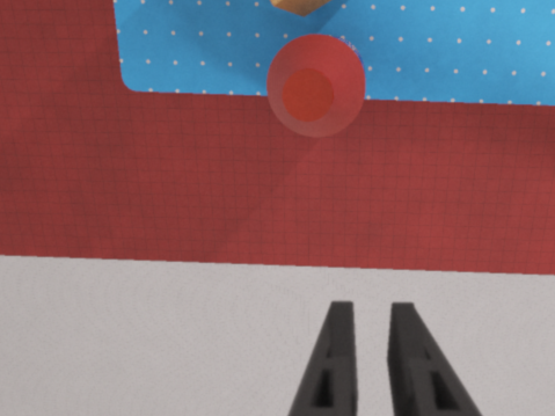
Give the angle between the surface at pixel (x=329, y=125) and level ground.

About 60 deg

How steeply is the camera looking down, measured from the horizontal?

About 70 deg

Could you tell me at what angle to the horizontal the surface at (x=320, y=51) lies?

About 60 deg

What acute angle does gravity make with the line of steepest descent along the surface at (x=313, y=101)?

About 90 deg

